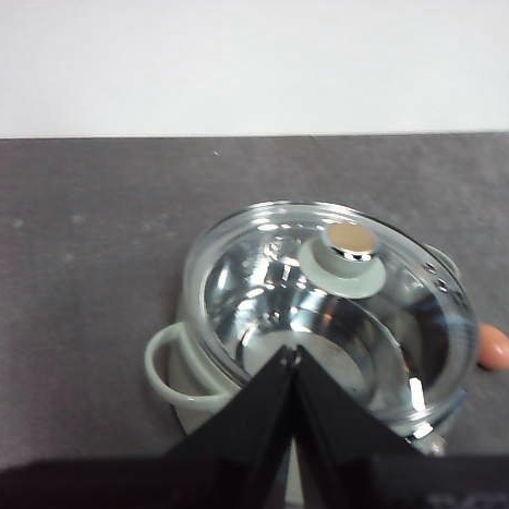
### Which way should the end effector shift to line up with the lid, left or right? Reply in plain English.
It's right for the lid.

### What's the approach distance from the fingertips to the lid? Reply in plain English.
21.4 centimeters forward.

